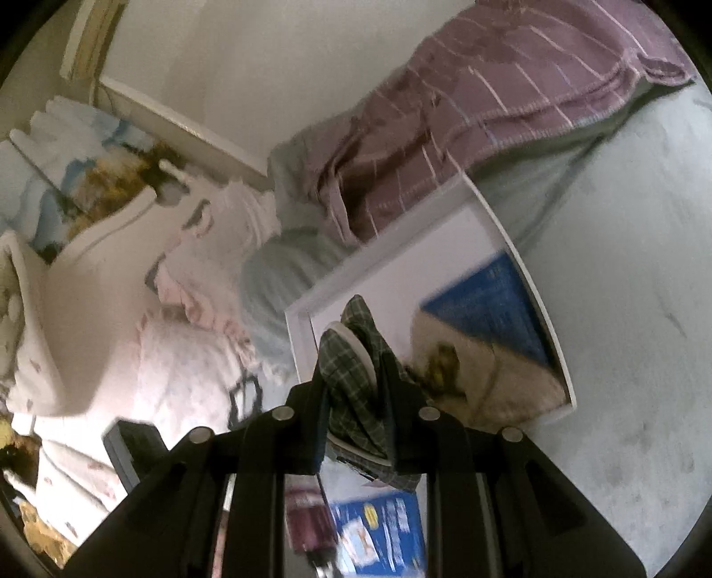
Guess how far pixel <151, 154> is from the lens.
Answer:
Approximately 0.908 metres.
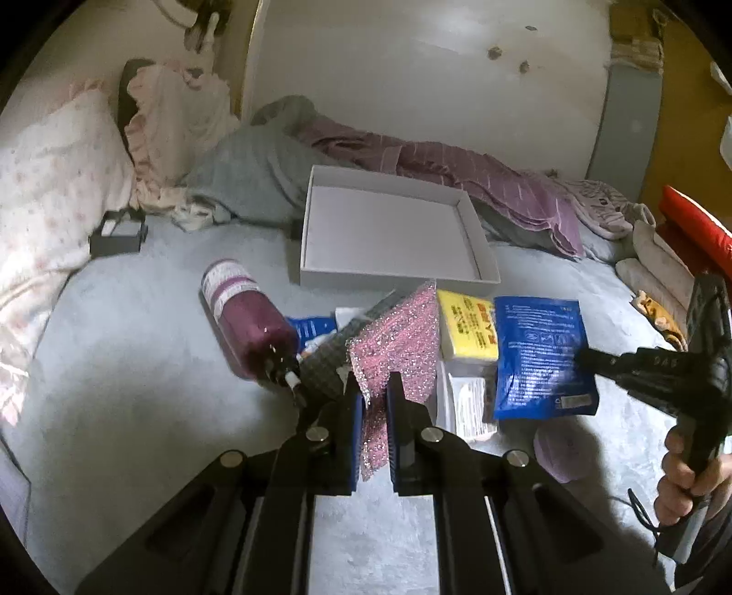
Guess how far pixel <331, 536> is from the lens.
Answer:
Approximately 0.133 metres.
